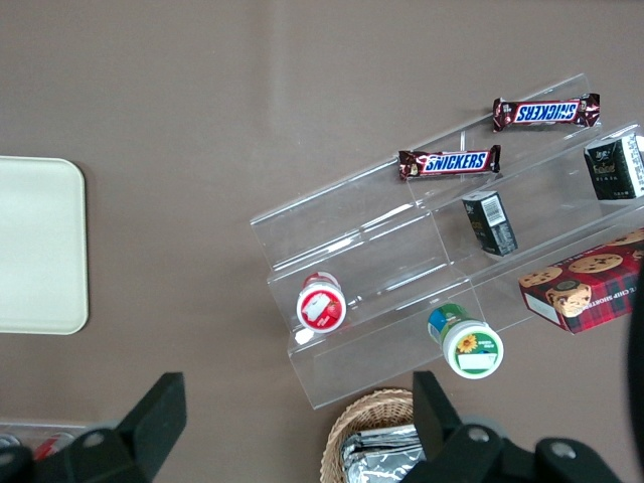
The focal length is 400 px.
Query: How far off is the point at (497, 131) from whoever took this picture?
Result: 572 mm
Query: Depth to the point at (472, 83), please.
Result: 569 mm
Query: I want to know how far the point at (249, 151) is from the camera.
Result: 571 mm
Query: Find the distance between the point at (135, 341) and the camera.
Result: 597 mm
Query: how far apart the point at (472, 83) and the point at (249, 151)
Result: 332 mm
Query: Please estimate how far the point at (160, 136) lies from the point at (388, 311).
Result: 401 mm
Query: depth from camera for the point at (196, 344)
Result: 599 mm
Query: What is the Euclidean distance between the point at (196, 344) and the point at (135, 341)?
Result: 90 mm
